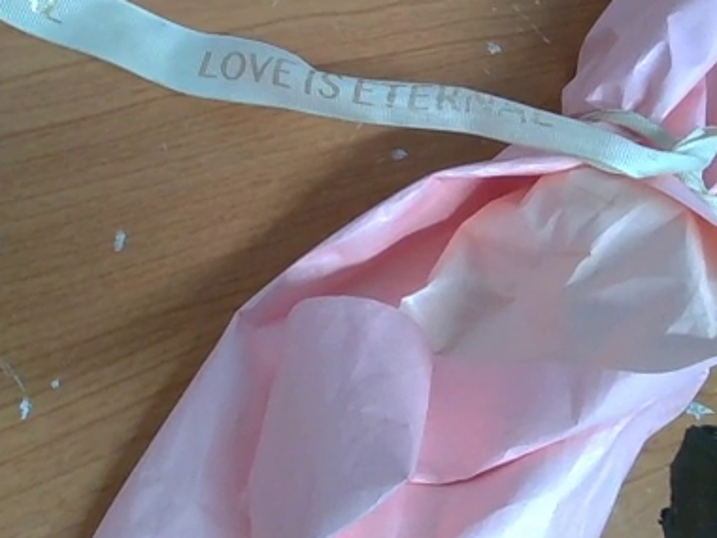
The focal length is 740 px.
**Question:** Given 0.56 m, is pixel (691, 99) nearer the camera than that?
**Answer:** yes

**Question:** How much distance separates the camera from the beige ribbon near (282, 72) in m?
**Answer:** around 0.228 m

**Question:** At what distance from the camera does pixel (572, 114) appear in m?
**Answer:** around 0.257 m

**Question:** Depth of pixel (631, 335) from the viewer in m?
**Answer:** around 0.186 m

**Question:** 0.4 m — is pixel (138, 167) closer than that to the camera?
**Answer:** yes

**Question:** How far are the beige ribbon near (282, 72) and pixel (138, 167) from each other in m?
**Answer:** around 0.054 m

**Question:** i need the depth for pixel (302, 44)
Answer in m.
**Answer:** around 0.258 m

